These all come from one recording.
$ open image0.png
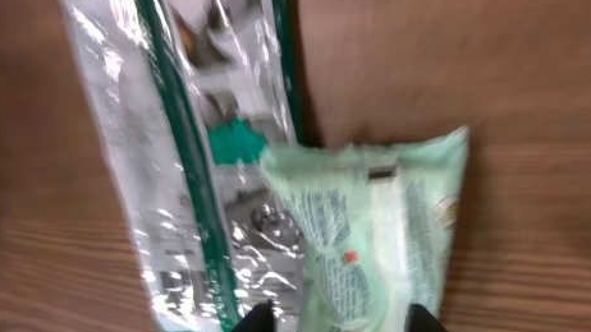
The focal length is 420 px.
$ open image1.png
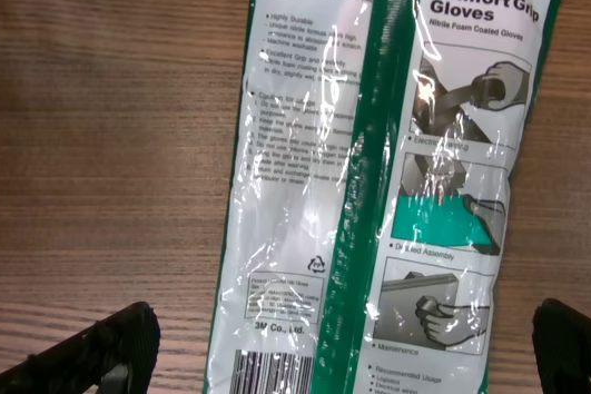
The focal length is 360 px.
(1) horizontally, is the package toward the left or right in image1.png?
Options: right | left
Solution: right
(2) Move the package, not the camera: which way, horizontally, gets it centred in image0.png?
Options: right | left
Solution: right
